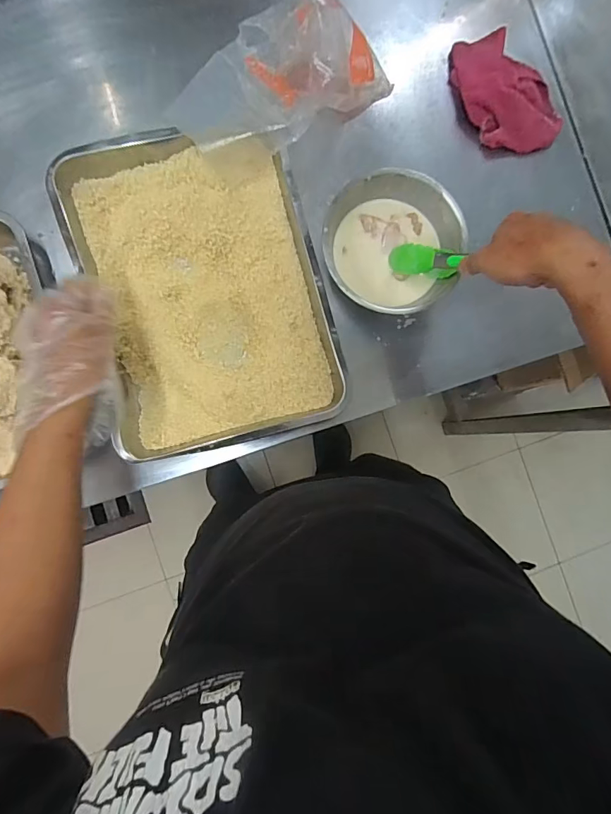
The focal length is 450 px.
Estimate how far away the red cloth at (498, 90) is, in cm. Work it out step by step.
Opposite edges: (475, 41), (533, 152)
Real size ≈ 17.0 cm
Size in the image = √((533 - 475)² + (152 - 41)²) = 125 px
Distance = focal length × real size / size in the image = 450 × 17.0 / 125 = 61.2 cm
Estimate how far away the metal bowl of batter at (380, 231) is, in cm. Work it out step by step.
Opposite edges: (394, 168), (394, 315)
Real size ≈ 18.3 cm
Size in the image = 315 - 168 = 147 px
Distance = focal length × real size / size in the image = 450 × 18.3 / 147 = 56.0 cm
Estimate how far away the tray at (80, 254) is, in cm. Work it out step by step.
Opposite edges: (157, 130), (239, 444)
Real size ≈ 40.4 cm
Size in the image = √((239 - 157)² + (444 - 130)²) = 325 px
Distance = focal length × real size / size in the image = 450 × 40.4 / 325 = 55.9 cm
